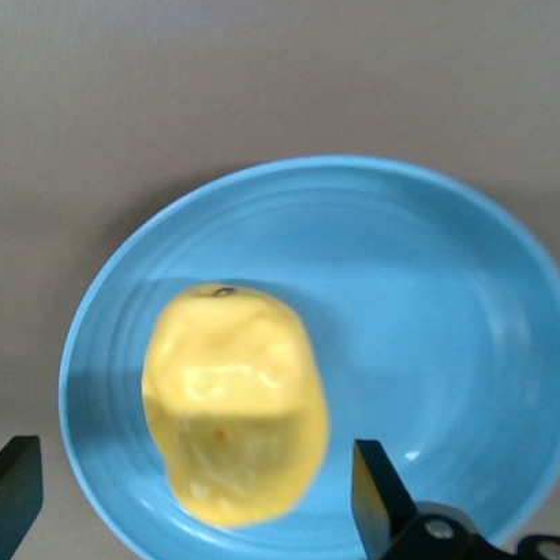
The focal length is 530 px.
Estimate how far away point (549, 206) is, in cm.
19.9
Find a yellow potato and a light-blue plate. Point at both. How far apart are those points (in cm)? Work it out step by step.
Yellow potato: at (235, 406), depth: about 16.6 cm
Light-blue plate: at (435, 308), depth: about 20.7 cm
Offset across the image: about 8.3 cm
Depth offset = 20.7 - 16.6 = 4.1 cm
Straight-line distance = sqrt(offset across the image^2 + depth offset^2) = sqrt(8.3^2 + 4.1^2) = 9.3 cm
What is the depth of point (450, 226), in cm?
19.3
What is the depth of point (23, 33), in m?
0.182
